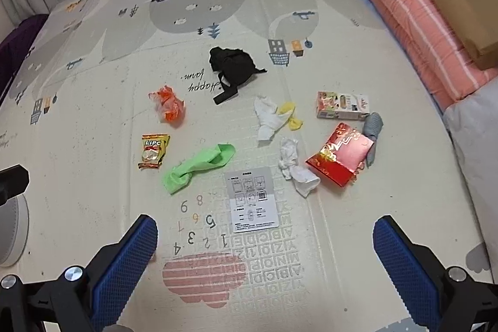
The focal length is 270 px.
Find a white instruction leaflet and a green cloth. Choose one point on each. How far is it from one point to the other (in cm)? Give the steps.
White instruction leaflet: pixel (250, 189), depth ≈ 52.0 cm
Green cloth: pixel (212, 157), depth ≈ 52.2 cm
Offset across the image ≈ 9.8 cm
Depth offset = 52.2 − 52.0 = 0.2 cm
Total distance = √(offset across the image² + depth offset²) = √(9.8² + 0.2²) = 9.8 cm
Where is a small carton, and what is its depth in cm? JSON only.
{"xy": [332, 104], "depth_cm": 56.5}
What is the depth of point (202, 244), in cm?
46.9
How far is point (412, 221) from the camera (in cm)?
47.3
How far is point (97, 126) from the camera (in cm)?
59.9
